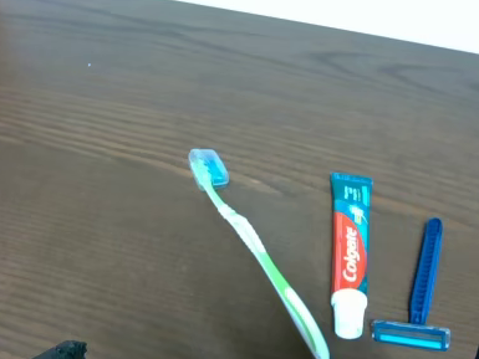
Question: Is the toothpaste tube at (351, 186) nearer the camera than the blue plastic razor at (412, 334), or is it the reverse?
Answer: the blue plastic razor

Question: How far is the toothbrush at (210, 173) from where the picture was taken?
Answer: approximately 317 millimeters

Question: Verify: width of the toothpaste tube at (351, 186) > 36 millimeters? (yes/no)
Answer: no

